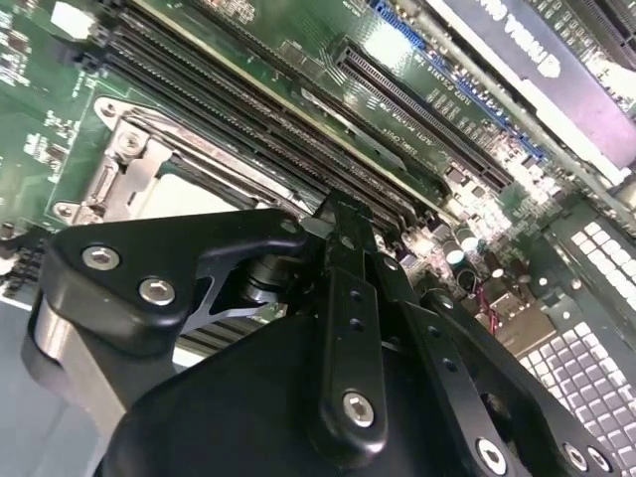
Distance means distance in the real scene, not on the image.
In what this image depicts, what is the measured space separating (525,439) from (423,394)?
28mm

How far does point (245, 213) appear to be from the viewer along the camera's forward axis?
112 mm

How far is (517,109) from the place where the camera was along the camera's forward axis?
0.081 metres

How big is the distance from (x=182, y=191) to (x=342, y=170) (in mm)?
67

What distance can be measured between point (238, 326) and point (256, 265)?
12.1 cm

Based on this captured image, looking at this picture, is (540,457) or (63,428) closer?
(540,457)

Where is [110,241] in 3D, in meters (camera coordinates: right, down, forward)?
(-0.041, 0.001, 0.078)

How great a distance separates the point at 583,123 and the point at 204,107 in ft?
0.395

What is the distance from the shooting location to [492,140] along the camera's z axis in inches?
6.39

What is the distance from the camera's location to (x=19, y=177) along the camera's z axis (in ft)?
0.536

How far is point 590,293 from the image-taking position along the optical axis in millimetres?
176

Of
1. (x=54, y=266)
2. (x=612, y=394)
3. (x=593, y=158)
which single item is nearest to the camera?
(x=54, y=266)

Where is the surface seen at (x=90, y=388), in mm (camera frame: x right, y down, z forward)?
(-40, 27, 68)

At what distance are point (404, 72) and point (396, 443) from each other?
4.89 inches

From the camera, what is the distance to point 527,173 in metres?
0.173

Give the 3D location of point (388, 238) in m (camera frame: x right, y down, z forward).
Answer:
(0.033, 0.001, 0.182)

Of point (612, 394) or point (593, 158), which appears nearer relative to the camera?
point (593, 158)

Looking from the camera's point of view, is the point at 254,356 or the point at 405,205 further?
the point at 405,205

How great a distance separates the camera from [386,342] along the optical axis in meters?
0.099

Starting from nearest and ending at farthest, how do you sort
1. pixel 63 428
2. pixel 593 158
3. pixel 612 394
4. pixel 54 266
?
pixel 54 266 < pixel 593 158 < pixel 612 394 < pixel 63 428

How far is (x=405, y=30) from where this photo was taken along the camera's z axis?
0.441ft

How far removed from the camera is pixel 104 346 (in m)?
0.069
